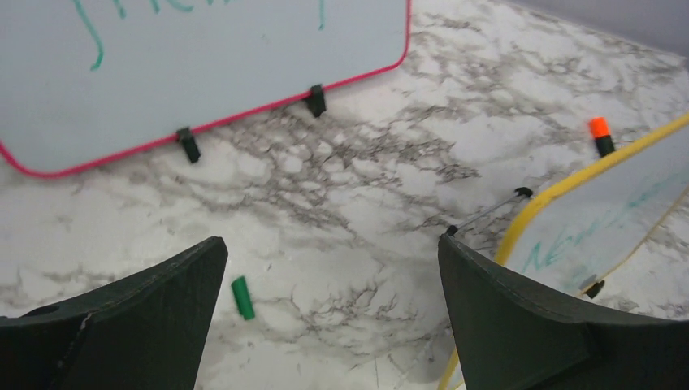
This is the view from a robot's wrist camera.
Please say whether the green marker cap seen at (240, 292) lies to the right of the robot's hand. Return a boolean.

false

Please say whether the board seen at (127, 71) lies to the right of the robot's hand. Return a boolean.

false

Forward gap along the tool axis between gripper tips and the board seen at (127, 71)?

Still 19.1 cm.

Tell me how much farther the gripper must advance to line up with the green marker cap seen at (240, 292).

The green marker cap seen at (240, 292): 6.9 cm.

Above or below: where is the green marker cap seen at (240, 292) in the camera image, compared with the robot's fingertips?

In the camera image, the green marker cap seen at (240, 292) is below the robot's fingertips.

